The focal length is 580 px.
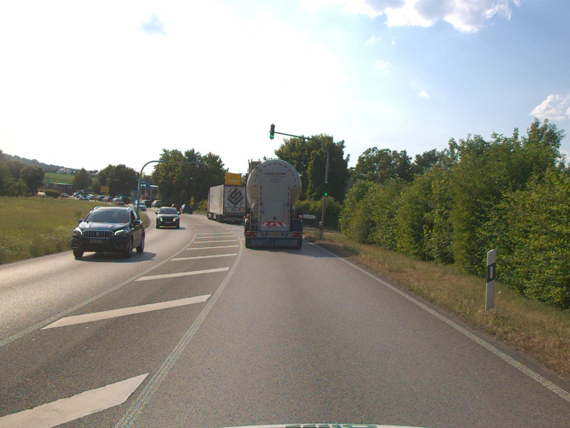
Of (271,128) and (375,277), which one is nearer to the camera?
(375,277)

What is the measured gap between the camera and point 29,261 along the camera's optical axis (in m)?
16.9

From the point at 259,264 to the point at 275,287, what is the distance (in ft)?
17.8

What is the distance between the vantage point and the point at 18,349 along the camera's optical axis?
642 centimetres

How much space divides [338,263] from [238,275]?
15.8 ft

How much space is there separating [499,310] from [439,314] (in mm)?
909

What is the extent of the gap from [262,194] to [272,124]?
12.9 metres

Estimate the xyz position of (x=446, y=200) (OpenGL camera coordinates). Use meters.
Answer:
(5.34, 0.42, -18.85)

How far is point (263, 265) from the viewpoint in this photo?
1699 centimetres

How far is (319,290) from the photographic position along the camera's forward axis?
11642 mm

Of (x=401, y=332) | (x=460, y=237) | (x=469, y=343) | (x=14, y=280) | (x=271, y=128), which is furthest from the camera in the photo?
(x=271, y=128)

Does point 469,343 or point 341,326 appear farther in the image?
point 341,326

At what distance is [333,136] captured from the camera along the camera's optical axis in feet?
241

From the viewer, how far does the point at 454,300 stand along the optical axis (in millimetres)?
10057

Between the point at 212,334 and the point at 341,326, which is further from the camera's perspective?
the point at 341,326

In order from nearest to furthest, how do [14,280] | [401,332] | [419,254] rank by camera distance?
[401,332] < [14,280] < [419,254]

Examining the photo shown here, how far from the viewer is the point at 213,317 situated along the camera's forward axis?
27.9 ft

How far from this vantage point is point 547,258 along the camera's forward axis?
433 inches

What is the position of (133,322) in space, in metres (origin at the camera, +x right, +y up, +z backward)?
(-2.11, -1.44, -8.08)

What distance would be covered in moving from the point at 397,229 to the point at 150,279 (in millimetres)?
14029

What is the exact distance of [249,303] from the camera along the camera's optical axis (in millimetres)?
9986

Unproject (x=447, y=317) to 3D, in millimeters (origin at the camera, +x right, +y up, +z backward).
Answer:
(2491, -1505, -8758)

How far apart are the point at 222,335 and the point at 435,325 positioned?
304 cm
